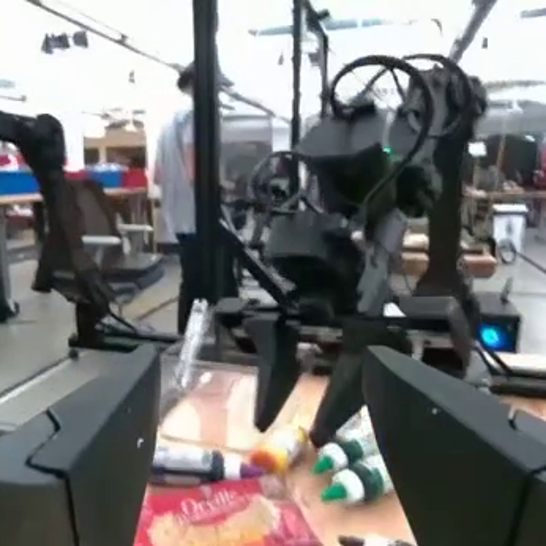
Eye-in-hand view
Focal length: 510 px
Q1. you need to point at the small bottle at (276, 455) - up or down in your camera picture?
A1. down

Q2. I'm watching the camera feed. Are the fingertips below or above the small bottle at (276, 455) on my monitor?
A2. above

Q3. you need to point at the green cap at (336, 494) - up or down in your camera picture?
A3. down

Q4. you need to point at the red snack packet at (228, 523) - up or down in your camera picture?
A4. down

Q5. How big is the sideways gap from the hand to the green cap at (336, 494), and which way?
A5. 97 millimeters right

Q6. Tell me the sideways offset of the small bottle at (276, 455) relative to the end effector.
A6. 46 millimeters right

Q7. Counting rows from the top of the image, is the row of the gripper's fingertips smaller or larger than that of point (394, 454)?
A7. smaller

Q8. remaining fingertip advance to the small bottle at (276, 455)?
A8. 328 millimeters

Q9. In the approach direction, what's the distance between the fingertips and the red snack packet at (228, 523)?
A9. 243 millimeters

